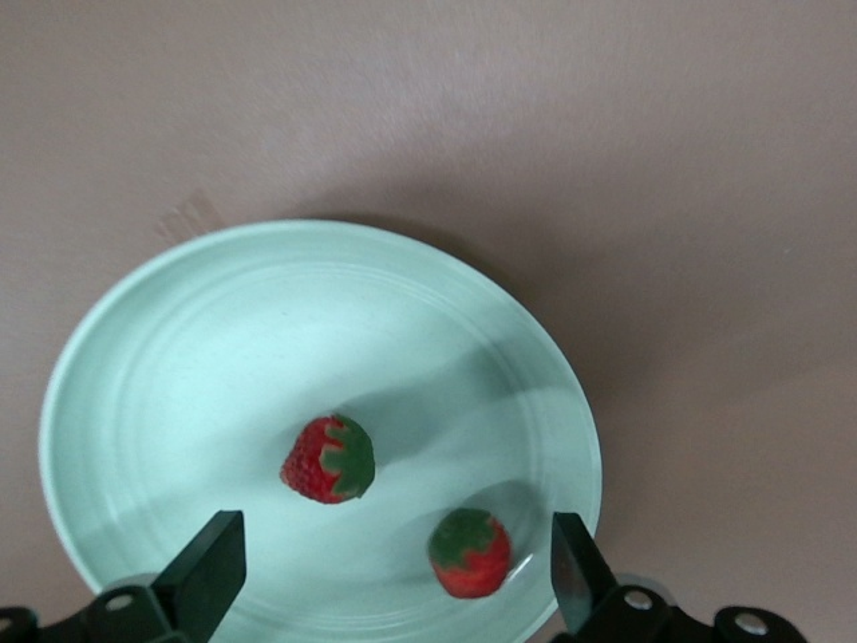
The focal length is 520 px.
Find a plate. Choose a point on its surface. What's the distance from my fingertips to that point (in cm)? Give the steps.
Where the fingertips would meet: at (400, 523), depth ~ 16.4 cm
Plate: at (257, 328), depth ~ 18.5 cm
Forward = object depth - fingertip depth = 18.5 - 16.4 = 2.1 cm
Right of the fingertips ~ -5.2 cm
Down from the fingertips ~ -6.2 cm
Straight-line distance = sqrt(forward**2 + right**2 + down**2) = sqrt(2.1**2 + (-5.2)**2 + (-6.2)**2) = 8.4 cm
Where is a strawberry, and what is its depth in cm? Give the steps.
Pixel: (328, 468)
Edges: (313, 499), (355, 423)
Apparent span = sqrt((355 - 313)**2 + (499 - 423)**2) = 87 px
Actual span ~ 3.0 cm
Distance from the camera = focal length * actual span / apparent span = 520 * 3.0 / 87 = 17.9 cm
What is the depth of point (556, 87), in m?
0.167
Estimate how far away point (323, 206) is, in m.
0.178
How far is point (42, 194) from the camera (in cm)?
17.8
